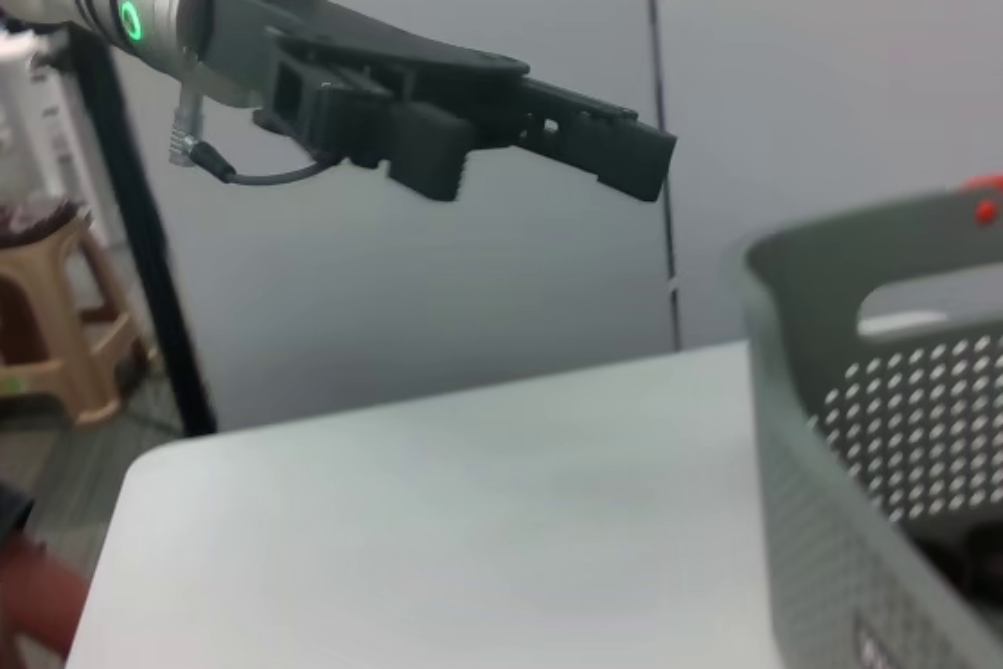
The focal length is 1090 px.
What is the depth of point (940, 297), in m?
0.805
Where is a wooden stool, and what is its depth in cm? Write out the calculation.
Location: (18, 249)
Opposite edges: (29, 206), (69, 412)
Apparent span = √((69 - 29)² + (412 - 206)²) = 210 px
Real span ≈ 46.1 cm
Distance from the camera = focal length × real span / apparent span = 1090 × 46.1 / 210 = 239.3 cm
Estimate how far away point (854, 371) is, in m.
0.482
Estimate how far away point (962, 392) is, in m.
0.494
